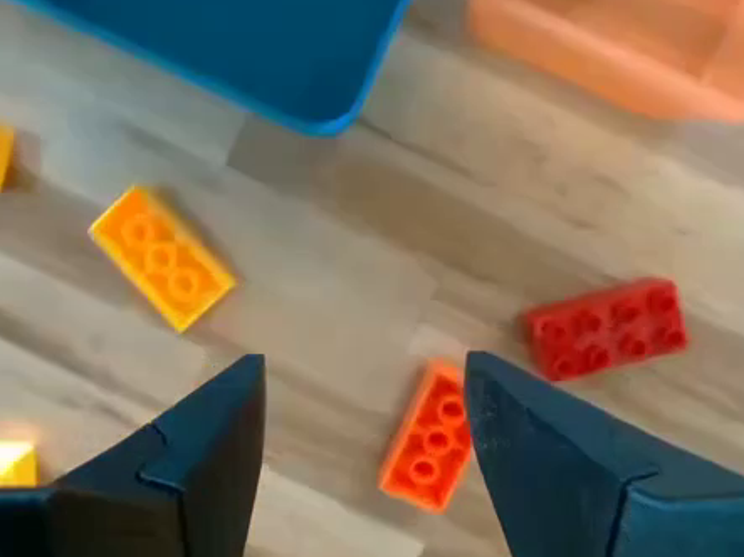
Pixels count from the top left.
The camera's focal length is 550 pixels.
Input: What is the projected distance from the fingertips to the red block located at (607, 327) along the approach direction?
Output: In the pointing direction, the distance still to close between the jaws and the red block located at (607, 327) is 126 millimetres.
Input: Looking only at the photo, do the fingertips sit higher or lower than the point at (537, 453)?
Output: The fingertips are higher in the photo.
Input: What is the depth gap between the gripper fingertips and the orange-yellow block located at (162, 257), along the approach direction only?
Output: The forward offset of the orange-yellow block located at (162, 257) from the gripper's fingertips along the gripper's axis is 146 millimetres.
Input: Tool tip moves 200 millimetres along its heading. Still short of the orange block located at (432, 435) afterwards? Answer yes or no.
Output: no
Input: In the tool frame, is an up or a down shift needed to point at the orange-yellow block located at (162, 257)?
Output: In the end effector's frame, pointing straight at the orange-yellow block located at (162, 257) requires the gripper to move down.
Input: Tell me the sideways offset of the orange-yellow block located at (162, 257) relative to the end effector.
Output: The TCP must translate sideways to align with the orange-yellow block located at (162, 257), by 84 millimetres to the left.
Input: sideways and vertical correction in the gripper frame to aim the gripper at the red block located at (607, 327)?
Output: The sideways and vertical offset from the gripper's axis to the red block located at (607, 327) is 119 millimetres to the right and 49 millimetres down.
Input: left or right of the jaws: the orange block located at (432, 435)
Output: The orange block located at (432, 435) is positioned to the gripper's right.
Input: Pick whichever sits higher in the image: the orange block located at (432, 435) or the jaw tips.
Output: In the image, the jaw tips appear higher than the orange block located at (432, 435).
